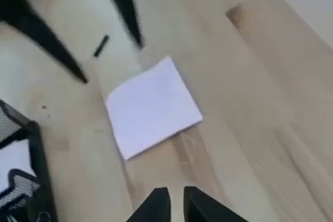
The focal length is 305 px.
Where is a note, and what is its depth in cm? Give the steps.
Pixel: (152, 108)
Edge pixels: (112, 126), (186, 87)
Size in the image = √((186 − 112)² + (126 − 87)²) = 84 px
Real size ≈ 7.4 cm
Distance = focal length × real size ÷ size in the image = 305 × 7.4 ÷ 84 = 26.9 cm
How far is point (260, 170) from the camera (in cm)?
20.5
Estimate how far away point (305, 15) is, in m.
0.243
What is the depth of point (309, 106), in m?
0.210
